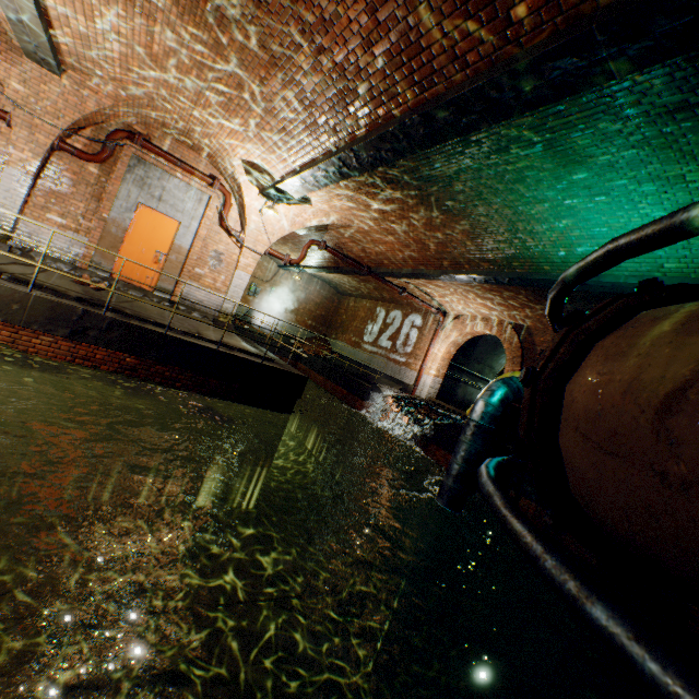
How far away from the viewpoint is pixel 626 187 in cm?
487

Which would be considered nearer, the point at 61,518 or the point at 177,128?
the point at 61,518

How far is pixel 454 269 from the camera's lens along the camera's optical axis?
32.5 ft

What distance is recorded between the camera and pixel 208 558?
28.5 feet

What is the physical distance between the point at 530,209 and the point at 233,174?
295 inches

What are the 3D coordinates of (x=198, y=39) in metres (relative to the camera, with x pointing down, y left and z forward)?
(-4.68, 2.28, 5.28)

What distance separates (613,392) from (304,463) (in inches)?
657

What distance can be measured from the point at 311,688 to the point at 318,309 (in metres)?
19.4

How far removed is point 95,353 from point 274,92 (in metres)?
6.38

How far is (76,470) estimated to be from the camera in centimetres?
790

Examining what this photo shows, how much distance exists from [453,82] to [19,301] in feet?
27.3

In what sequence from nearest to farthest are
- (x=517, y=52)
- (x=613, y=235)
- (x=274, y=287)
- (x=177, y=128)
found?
(x=517, y=52) → (x=613, y=235) → (x=177, y=128) → (x=274, y=287)

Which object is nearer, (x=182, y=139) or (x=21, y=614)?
(x=21, y=614)

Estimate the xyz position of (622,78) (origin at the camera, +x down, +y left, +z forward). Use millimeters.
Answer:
(-2328, -2338, 2998)

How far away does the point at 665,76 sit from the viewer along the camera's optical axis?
3076 mm

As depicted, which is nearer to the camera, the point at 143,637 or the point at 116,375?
the point at 143,637

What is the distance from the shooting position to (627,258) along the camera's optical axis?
1239mm

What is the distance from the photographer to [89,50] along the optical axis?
6328mm

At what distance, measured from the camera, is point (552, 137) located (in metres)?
4.30

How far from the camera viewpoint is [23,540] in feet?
23.1

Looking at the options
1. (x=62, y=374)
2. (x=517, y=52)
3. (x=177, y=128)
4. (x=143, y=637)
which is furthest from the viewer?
(x=177, y=128)

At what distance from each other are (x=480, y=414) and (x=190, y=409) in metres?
7.02

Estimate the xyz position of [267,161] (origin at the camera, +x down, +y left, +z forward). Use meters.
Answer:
(-4.30, 1.88, 7.97)
